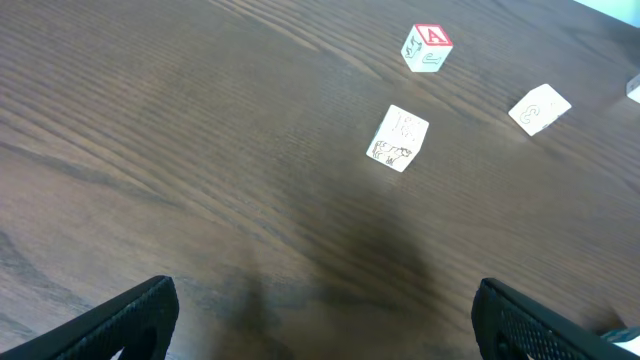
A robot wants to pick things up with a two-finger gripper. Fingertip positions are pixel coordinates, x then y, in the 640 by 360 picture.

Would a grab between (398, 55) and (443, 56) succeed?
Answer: Yes

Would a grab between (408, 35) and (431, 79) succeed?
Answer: Yes

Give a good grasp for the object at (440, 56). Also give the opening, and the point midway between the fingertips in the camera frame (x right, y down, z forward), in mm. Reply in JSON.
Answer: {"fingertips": [[406, 29], [443, 85]], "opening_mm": 77, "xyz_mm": [97, -119, 308]}

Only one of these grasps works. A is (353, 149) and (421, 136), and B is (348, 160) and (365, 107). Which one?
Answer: A

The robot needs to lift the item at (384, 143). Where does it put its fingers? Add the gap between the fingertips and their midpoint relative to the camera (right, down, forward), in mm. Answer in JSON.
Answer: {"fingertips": [[360, 130], [423, 163]], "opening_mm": 52, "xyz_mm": [51, -25, 241]}

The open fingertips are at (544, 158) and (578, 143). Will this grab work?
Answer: No

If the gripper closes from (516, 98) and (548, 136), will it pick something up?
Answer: Yes

